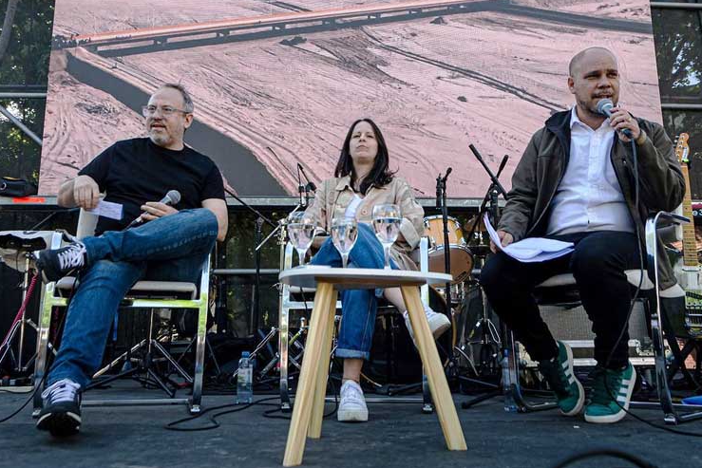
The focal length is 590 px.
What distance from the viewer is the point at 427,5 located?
15.5ft

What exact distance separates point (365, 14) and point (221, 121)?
1442mm

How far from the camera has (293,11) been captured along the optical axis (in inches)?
183

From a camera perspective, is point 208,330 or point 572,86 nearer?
point 572,86

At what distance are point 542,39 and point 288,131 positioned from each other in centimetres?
213

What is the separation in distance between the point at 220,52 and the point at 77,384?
11.4 ft

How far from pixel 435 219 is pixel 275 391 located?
125 centimetres

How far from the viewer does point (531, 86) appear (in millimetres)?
4504

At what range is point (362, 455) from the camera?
1.31m

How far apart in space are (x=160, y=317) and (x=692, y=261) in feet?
11.3

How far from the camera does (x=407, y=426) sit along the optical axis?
173 cm

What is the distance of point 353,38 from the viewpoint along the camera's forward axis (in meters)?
4.62

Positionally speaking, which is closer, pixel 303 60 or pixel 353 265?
pixel 353 265

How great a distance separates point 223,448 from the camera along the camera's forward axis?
1387 millimetres

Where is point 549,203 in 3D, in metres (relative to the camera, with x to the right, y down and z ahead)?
(0.69, -0.11, 2.04)

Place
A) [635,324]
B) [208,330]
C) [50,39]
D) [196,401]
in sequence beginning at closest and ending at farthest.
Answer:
1. [196,401]
2. [635,324]
3. [208,330]
4. [50,39]

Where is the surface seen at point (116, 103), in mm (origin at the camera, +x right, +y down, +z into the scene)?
(-1714, -951, 4308)

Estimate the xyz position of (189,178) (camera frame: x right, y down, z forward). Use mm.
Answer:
(-632, -216, 2309)

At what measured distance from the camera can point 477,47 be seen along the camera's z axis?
15.1 feet

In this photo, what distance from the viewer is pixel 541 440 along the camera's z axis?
4.76 feet

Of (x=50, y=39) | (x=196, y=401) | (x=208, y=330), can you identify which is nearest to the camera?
(x=196, y=401)

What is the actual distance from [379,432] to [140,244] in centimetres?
92
